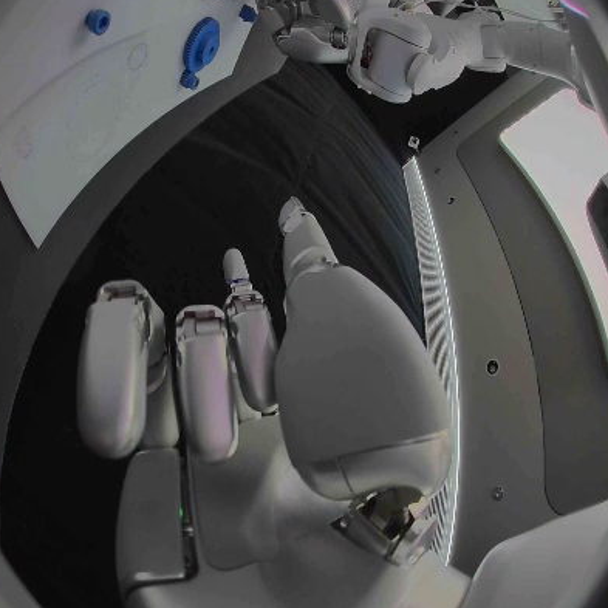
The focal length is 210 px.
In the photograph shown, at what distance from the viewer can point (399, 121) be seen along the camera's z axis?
86.44 inches

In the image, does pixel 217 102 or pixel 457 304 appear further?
pixel 457 304

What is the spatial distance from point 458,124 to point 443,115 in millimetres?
233

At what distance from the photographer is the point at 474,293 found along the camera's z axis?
1.115 m

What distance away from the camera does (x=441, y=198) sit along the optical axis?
66.35 inches

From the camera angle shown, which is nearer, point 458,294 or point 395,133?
point 458,294

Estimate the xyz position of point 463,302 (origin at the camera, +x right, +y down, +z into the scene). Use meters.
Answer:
(1.056, 0.002, 1.156)

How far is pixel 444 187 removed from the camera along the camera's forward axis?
66.87 inches

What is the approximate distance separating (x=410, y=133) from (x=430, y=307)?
7.070 ft

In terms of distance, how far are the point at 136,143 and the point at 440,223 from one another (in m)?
2.043

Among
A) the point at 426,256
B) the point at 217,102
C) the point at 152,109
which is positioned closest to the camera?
the point at 152,109

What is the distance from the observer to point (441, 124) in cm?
204.1

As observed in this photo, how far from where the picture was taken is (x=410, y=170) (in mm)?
2291

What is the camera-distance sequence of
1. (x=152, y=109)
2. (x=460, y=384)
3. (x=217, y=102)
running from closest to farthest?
1. (x=152, y=109)
2. (x=217, y=102)
3. (x=460, y=384)

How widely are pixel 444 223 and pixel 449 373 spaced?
108.1cm

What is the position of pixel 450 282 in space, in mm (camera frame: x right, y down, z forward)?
(1057, -114, 1287)

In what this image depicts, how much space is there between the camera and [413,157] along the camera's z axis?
7.858ft

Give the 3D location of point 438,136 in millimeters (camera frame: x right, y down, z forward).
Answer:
(1834, -1758, 2114)

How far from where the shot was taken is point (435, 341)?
3.932 feet

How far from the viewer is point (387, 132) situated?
7.632 ft

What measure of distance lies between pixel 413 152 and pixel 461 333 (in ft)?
7.724

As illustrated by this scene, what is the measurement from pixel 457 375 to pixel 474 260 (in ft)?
2.228

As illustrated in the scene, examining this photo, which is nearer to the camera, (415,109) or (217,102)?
(217,102)
